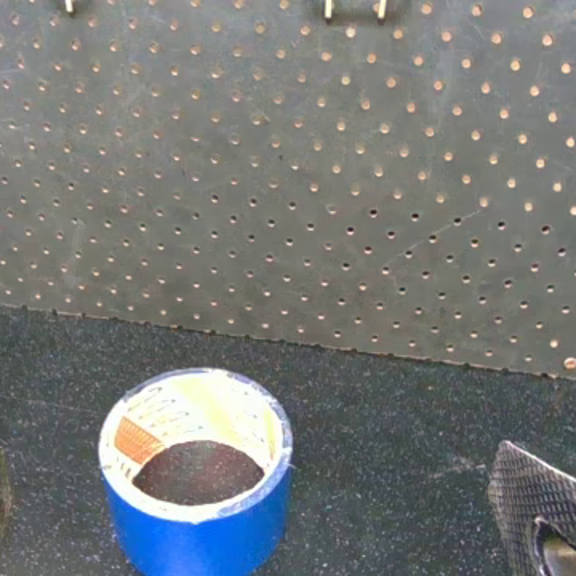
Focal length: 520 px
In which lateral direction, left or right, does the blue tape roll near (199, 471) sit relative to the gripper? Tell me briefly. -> For the blue tape roll near (199, 471), it's left.
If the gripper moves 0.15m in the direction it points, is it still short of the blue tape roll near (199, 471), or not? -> No
